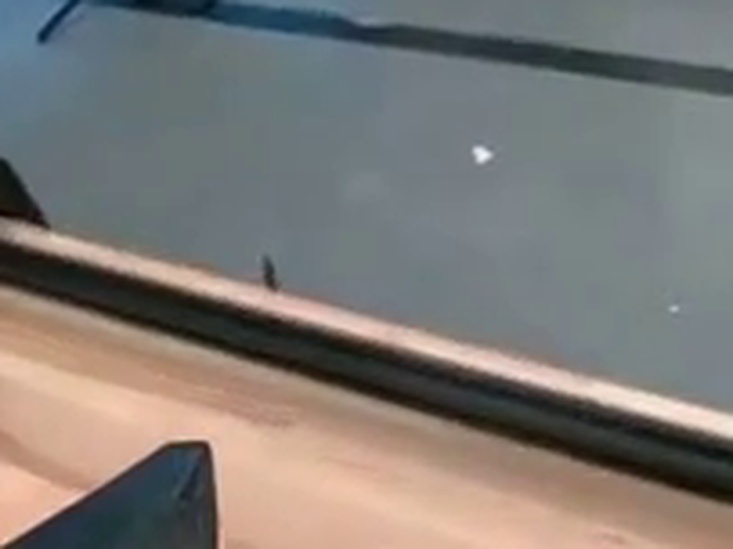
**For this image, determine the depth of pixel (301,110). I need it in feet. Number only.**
7.3

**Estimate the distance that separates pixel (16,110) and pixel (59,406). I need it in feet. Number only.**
6.6

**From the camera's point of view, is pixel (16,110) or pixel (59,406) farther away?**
pixel (16,110)

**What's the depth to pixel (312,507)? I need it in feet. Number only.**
1.7

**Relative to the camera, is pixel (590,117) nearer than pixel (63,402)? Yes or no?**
No.

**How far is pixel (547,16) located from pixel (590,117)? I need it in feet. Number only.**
1.1

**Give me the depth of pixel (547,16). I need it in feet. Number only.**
7.5

